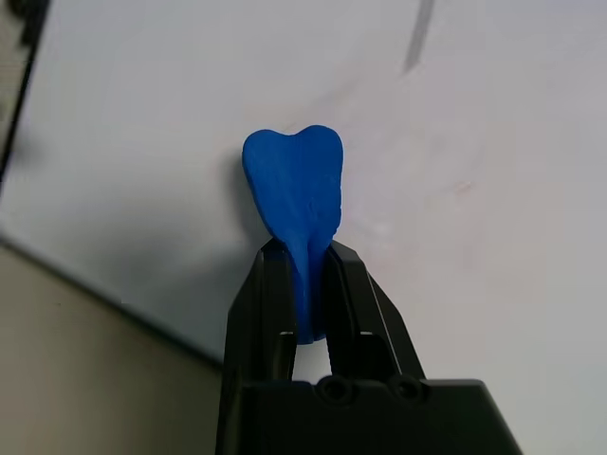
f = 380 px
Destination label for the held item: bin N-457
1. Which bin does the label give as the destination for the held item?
N-457
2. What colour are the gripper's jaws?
Black
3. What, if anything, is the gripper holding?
It is holding a blue, clay-like piece with a lobed, heart-shaped top.
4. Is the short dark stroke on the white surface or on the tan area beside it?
On the white surface
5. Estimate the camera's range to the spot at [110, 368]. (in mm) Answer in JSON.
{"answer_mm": 162}
